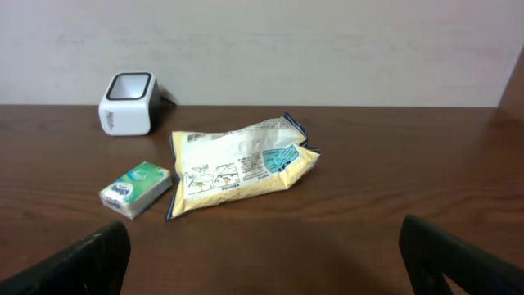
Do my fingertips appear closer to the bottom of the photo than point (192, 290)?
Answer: no
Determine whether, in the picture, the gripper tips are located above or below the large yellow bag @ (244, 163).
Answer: below
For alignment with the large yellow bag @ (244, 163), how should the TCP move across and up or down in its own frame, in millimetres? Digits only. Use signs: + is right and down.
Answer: (-20, 86)
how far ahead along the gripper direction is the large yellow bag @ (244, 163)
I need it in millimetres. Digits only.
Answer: 221
